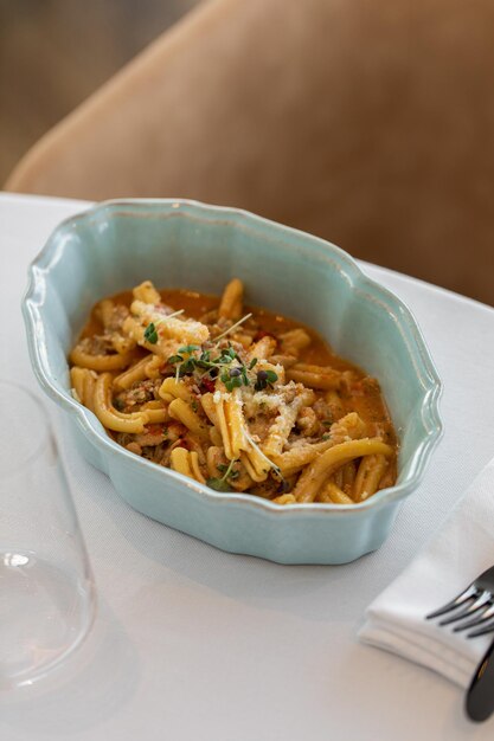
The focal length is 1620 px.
the light blue ceramic dish located at <271, 285> span across:
15.5 cm.
the light blue ceramic dish located at <271, 285> z-depth:
81.9 cm.
